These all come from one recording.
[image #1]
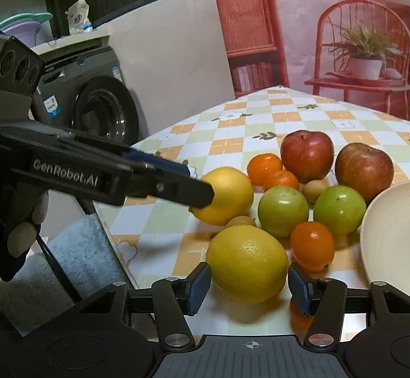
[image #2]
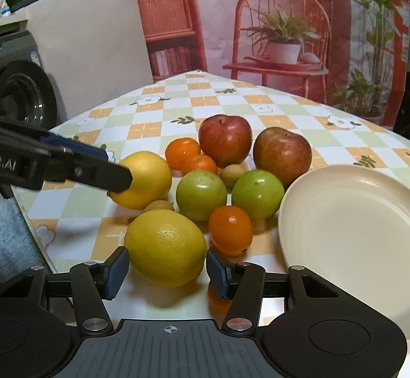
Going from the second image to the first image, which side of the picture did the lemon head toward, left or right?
right
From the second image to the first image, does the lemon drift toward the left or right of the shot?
right
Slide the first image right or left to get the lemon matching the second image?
left
